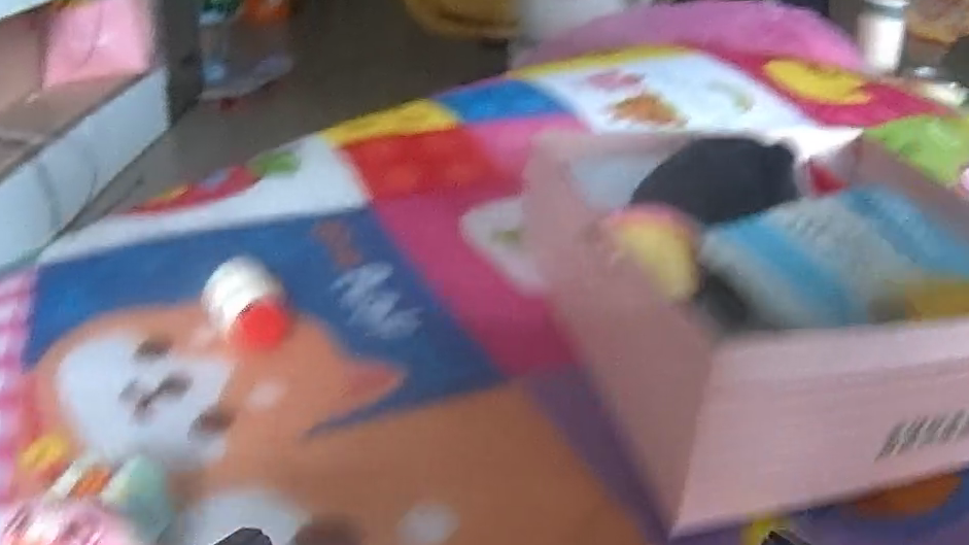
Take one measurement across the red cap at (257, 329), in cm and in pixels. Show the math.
True size ≈ 2.6 cm
Endpoints: (240, 346), (284, 303)
Apparent size = √((284 − 240)² + (346 − 303)²) = 62 px
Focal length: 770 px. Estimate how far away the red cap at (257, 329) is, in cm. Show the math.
Distance from the camera = focal length × true size / apparent size = 770 × 2.6 / 62 = 32.3 cm
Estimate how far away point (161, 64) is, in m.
2.124
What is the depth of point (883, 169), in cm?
37.6
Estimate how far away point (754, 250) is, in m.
0.284
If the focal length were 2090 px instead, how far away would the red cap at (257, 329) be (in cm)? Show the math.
Distance from the camera = focal length × true size / apparent size = 2090 × 2.6 / 62 = 87.6 cm
